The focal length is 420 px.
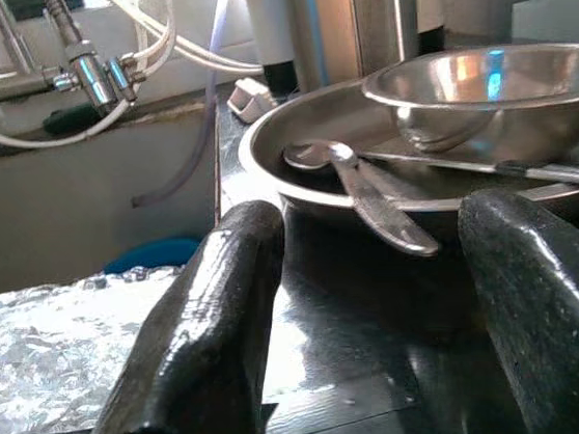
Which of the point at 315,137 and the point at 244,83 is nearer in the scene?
the point at 315,137

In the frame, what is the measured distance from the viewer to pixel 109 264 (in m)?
0.568

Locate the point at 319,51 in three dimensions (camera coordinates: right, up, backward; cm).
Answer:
(2.3, 12.8, -31.7)

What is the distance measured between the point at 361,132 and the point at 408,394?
0.172 m

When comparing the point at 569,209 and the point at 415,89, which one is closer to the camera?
the point at 569,209

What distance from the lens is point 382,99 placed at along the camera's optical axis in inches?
7.19

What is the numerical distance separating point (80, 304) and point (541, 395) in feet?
0.405

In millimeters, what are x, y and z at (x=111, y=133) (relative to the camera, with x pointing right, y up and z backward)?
(-211, 99, -495)

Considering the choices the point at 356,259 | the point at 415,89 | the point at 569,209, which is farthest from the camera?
the point at 415,89

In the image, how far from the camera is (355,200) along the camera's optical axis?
0.138m

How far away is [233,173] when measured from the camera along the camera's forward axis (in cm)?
26.1

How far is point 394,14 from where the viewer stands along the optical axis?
11.96 inches

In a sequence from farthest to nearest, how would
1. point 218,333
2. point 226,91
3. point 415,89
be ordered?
point 226,91 → point 415,89 → point 218,333

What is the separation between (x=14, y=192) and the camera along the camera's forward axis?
508 millimetres

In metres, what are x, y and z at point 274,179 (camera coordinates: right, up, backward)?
(-0.006, 0.015, -0.167)

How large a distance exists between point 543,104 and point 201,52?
0.388 metres

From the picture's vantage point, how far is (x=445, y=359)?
11.5cm

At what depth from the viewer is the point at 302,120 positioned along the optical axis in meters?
0.249

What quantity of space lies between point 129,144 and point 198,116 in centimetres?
9.1

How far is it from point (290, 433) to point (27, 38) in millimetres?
537

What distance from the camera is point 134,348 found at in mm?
61

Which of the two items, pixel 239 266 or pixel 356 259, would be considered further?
pixel 356 259

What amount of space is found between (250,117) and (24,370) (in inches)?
10.67
